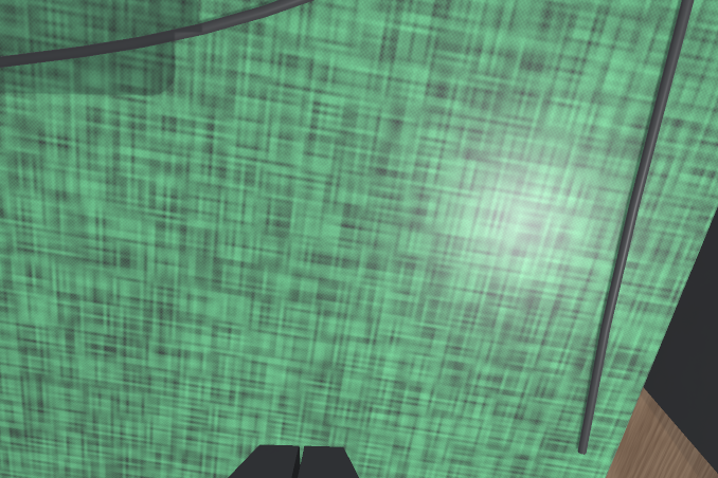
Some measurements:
Input: Is the spot at (197, 305) beyond where the jaws end up after a 100 mm advance along their pointing direction? Yes or no?
Output: yes
Input: Estimate how much forward motion is left before the fingertips come level with the spot at (536, 444). (Unit: mm) Use a full sentence.
Output: In the gripper's forward direction, the gap from the tips to the spot at (536, 444) measures 172 mm.
Input: Does reaching the spot at (197, 305) mean moving the hand left or right? Use a full sentence.
Output: Horizontally, the spot at (197, 305) is offset from the gripper to the left.
Input: need to line the fingers up with the spot at (536, 444), which way, left or right? Use a full sentence.
Output: The lateral correction needed for the spot at (536, 444) is to the right.
Input: From the camera's perspective on the wrist, up or down to point at the spot at (67, 176)? Use a full sentence.
Output: From the wrist cam's viewpoint, getting the tool on the spot at (67, 176) means going up.
